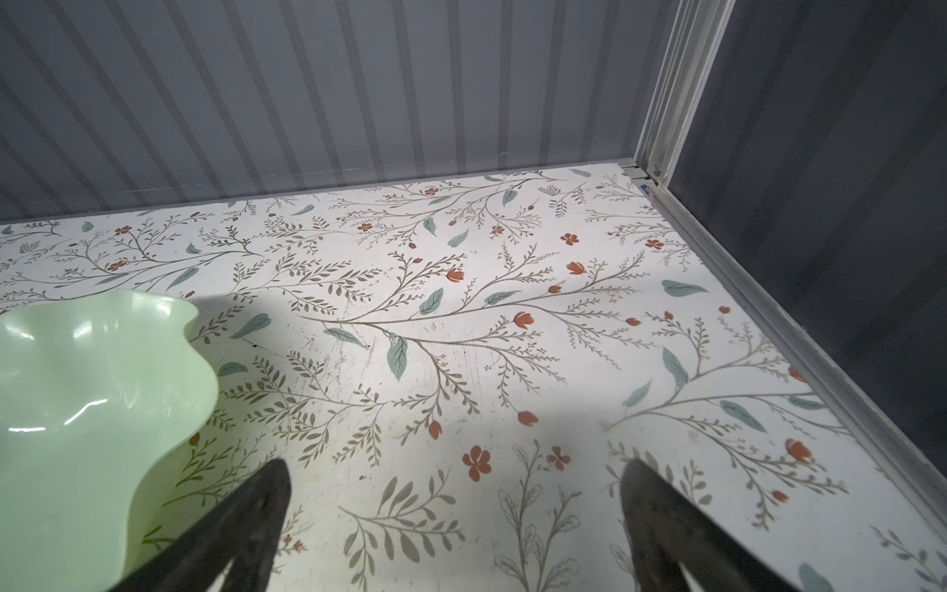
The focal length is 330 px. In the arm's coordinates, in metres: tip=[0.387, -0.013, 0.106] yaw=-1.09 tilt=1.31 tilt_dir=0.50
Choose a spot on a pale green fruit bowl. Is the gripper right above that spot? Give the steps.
Pale green fruit bowl: at (77, 410)
Spot straight below the gripper: (465, 562)
Offset right in the picture ≈ -0.254 m
Offset up in the picture ≈ 0.078 m
Picture right, in the arm's axes = (cos(yaw), sin(yaw)) = (cos(-1.09), sin(-1.09)) = (0.462, -0.887)
Picture up, in the arm's axes = (-sin(yaw), cos(yaw)) = (0.887, 0.462)
Move = offset right × picture right + offset up × picture up = -0.254 × (0.462, -0.887) + 0.078 × (0.887, 0.462) = (-0.048, 0.261) m
Target = tip + move = (0.387, -0.013) + (-0.048, 0.261) = (0.339, 0.248) m
Length of the move = √((-0.048)² + 0.261²) = 0.265 m
Lined up (within 0.02 m)? 0.265 ≥ 0.02, so no
